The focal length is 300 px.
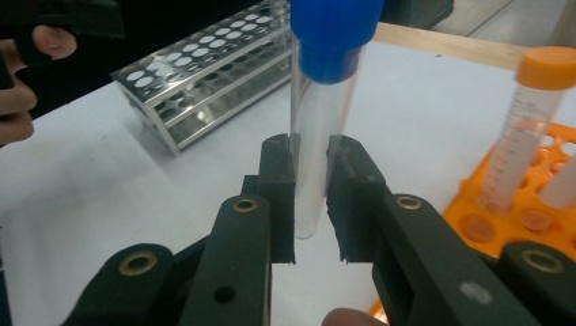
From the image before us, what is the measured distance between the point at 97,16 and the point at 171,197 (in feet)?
0.519

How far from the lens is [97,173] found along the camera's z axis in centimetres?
32.8

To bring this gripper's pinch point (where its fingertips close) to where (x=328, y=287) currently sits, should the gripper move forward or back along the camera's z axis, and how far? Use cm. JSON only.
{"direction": "forward", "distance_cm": 8.7}

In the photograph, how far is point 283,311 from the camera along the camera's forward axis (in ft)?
0.635

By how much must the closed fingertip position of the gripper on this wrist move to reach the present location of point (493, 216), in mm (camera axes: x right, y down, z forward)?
(105, 23, 49)

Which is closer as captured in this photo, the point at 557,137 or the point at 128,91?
the point at 557,137

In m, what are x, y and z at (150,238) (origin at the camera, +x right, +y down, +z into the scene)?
(-0.119, 0.065, 0.254)

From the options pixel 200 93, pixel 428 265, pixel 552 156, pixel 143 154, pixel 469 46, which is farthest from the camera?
pixel 469 46

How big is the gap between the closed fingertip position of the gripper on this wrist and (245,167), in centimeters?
18.8

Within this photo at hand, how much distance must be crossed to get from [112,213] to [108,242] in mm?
33

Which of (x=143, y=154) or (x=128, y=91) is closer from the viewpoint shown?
(x=128, y=91)

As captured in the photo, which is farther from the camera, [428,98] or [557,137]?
[428,98]

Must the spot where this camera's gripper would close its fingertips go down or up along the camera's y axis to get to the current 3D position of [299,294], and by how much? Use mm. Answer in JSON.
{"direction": "down", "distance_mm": 82}

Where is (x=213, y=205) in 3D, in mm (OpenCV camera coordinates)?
(-66, 39, 267)

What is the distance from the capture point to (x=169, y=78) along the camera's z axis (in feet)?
0.984

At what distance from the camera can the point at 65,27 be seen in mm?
212

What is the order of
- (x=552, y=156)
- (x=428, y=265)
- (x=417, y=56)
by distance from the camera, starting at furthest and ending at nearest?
(x=417, y=56)
(x=552, y=156)
(x=428, y=265)

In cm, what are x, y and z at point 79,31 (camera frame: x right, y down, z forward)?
(-15.3, -9.6, 21.5)

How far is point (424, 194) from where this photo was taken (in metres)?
0.235

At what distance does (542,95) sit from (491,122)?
7.01 inches

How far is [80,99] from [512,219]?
1.811ft

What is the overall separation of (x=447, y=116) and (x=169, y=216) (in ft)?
0.935

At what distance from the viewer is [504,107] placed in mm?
287

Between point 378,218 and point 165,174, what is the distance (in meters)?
0.275

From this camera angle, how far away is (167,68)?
1.032 feet

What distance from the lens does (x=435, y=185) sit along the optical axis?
24.0 centimetres

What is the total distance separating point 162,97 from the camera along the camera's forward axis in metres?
0.283
